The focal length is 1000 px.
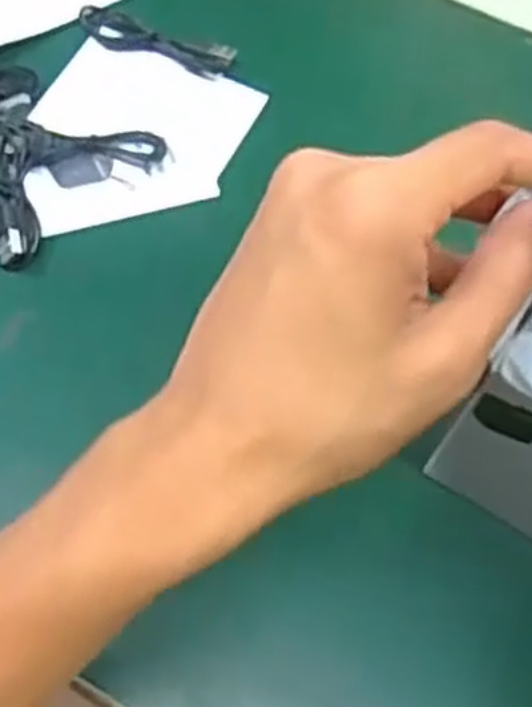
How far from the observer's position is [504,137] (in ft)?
0.95

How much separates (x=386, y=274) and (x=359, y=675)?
0.26 metres

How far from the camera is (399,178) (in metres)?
0.27

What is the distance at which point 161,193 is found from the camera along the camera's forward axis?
0.47 metres

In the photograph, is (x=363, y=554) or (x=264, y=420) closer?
(x=264, y=420)

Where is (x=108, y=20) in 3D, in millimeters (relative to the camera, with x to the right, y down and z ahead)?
(-82, -174, 512)

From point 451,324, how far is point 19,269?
235mm

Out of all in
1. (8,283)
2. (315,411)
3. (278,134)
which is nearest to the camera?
(315,411)

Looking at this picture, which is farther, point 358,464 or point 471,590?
point 471,590

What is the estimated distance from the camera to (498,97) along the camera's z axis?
1.681 ft

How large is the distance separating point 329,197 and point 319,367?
47 mm

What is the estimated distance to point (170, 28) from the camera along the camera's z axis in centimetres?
51.2

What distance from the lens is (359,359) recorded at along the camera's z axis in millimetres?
274

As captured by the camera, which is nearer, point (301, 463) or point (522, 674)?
point (301, 463)

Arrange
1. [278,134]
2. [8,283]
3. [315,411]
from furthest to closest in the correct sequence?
1. [278,134]
2. [8,283]
3. [315,411]

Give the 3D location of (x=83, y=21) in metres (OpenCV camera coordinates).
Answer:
(-0.096, -0.174, 0.513)

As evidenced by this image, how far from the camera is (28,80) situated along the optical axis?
49.4 centimetres

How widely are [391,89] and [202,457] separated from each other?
299 millimetres

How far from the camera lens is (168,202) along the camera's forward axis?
18.66 inches

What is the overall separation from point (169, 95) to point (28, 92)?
71 millimetres

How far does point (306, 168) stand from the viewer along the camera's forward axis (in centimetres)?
28.0

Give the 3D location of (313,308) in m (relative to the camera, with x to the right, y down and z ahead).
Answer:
(0.013, -0.012, 0.273)

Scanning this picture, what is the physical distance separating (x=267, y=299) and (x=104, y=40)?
283mm
